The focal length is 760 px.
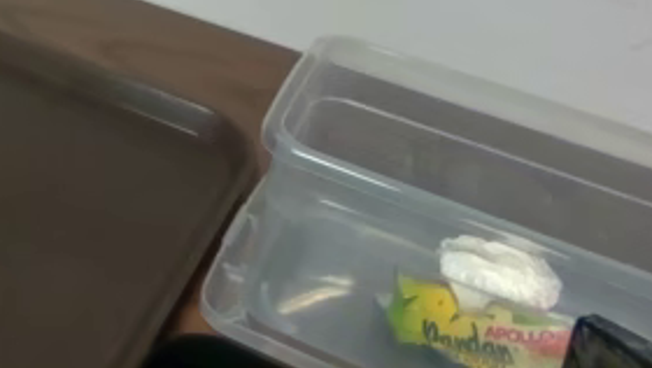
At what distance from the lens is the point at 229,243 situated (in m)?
0.37

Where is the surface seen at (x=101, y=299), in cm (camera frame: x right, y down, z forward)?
(-10.0, 5.2, 33.0)

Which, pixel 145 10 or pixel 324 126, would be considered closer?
pixel 324 126

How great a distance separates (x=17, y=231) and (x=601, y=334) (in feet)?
1.01

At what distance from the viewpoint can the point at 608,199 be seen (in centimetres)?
40.5

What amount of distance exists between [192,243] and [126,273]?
0.04 metres

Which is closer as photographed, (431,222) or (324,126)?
(431,222)

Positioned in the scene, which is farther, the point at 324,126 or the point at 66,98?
the point at 66,98

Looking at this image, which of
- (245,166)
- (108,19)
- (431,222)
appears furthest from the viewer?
(108,19)

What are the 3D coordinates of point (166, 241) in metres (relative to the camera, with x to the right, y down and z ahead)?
(-0.080, 0.029, 0.375)

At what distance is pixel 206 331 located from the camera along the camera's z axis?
0.33 metres

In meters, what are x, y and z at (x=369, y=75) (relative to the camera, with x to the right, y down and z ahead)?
(0.019, -0.051, 0.361)

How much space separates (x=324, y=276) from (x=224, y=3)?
0.31m

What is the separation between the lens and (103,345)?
0.31 meters

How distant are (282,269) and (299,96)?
0.295 ft

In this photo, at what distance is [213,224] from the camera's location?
391 mm

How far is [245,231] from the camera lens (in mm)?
381

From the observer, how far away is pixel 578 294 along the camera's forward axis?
384 millimetres

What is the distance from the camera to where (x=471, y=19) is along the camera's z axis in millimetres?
584

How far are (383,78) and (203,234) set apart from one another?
4.64 inches

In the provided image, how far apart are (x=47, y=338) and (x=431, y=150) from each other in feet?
0.66

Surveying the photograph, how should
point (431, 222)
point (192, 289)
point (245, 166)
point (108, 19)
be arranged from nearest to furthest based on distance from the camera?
1. point (431, 222)
2. point (192, 289)
3. point (245, 166)
4. point (108, 19)

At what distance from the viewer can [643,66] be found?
1.908 feet
